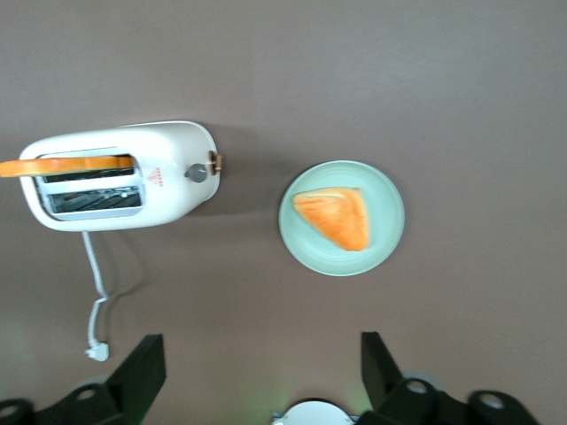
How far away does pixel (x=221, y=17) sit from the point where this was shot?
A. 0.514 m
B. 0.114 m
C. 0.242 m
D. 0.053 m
A
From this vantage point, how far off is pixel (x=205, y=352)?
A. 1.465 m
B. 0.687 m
B
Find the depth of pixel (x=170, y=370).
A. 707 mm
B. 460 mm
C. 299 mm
A
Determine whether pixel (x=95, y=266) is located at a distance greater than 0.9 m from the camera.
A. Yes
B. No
B
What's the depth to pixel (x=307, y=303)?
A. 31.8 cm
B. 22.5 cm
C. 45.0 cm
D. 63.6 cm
D
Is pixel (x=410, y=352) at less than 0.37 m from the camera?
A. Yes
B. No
B
